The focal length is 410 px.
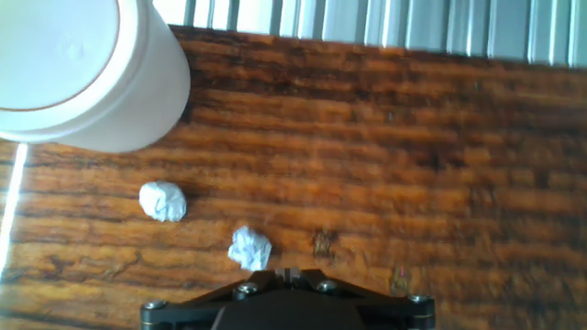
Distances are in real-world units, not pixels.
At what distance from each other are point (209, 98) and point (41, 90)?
0.532 feet

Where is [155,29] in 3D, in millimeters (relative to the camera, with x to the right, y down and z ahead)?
(-88, -82, 261)

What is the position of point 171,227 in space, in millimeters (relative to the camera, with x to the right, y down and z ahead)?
(-110, 59, 364)

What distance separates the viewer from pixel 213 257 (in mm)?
362

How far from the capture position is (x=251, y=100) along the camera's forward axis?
1.241ft

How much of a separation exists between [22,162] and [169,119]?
0.461ft

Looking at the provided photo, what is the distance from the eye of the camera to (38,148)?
14.48 inches

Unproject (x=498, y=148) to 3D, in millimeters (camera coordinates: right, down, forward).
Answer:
(184, -12, 379)

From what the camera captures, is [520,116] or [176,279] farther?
[520,116]

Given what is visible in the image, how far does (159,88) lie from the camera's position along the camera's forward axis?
0.293 metres

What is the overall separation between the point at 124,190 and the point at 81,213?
0.041 metres

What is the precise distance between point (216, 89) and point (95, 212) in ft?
0.496

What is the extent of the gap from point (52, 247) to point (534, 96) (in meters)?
0.451

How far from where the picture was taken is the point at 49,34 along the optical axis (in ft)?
0.744

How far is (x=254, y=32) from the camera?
385mm

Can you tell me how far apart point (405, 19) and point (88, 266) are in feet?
1.186

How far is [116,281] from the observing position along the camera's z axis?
35.8cm

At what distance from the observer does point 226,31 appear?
384 mm

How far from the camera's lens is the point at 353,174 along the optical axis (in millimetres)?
373
